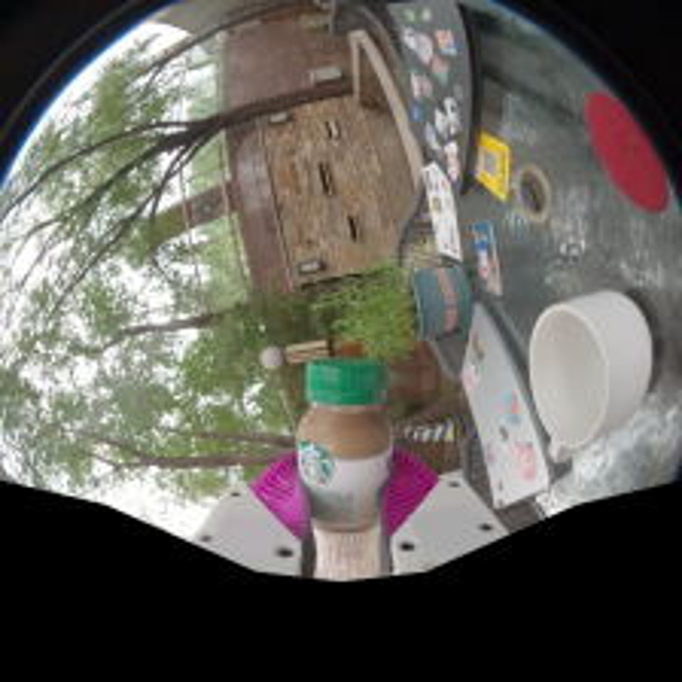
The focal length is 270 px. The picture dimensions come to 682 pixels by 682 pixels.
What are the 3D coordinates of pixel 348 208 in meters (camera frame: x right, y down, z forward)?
(0.088, -1.578, 2.942)

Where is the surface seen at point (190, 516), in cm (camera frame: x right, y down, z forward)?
(-249.2, 291.2, 308.7)

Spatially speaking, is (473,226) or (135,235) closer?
(473,226)

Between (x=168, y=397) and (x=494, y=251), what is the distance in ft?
13.097

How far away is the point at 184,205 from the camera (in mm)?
2950

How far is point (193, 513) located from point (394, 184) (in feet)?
18.280

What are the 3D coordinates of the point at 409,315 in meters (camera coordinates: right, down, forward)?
(0.127, -0.046, 0.485)

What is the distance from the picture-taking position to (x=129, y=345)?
9.948 ft

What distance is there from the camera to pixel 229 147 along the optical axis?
8.952 ft

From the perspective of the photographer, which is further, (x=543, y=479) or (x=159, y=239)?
(x=159, y=239)

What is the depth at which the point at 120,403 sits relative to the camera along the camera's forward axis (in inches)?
117.55

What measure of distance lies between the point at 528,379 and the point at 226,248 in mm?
3545

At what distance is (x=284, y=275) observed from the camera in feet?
10.527

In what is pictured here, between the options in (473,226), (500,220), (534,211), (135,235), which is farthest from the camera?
(135,235)

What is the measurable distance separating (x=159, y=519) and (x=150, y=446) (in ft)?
5.856

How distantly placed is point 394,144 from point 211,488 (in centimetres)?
518.1

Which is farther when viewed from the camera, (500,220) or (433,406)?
(433,406)

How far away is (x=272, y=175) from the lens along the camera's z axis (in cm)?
284.3

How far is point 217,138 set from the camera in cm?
268.7

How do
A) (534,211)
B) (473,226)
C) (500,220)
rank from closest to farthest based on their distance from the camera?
(534,211) → (500,220) → (473,226)

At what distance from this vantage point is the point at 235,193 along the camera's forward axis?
2.943m

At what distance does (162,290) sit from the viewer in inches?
122.83

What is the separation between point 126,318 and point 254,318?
2.254m
